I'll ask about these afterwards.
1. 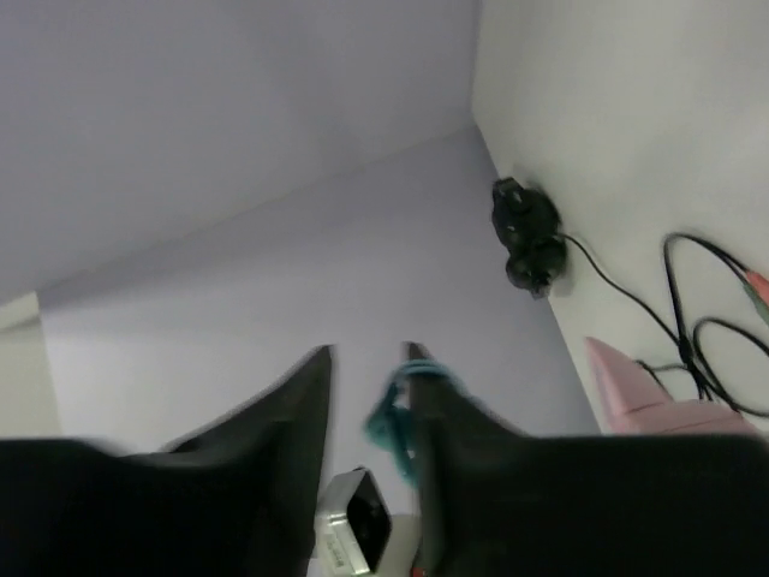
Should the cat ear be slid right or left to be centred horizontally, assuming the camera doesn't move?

Left

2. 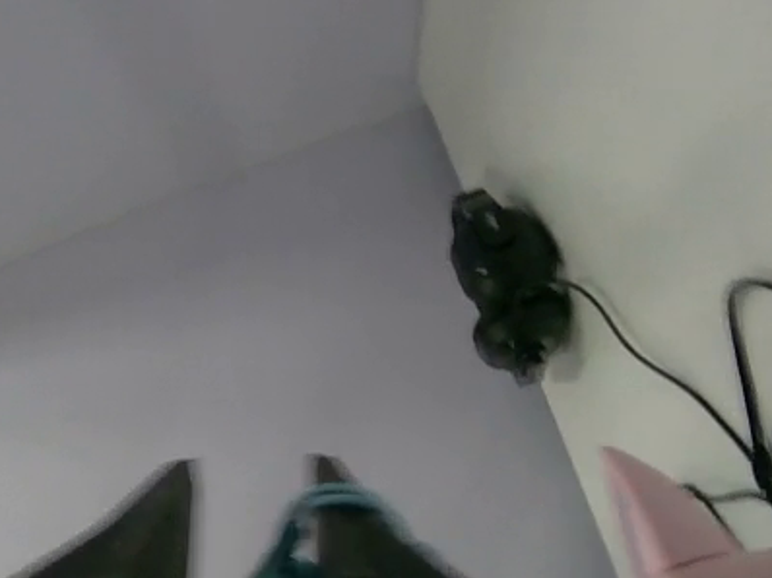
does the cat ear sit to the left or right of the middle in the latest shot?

Right

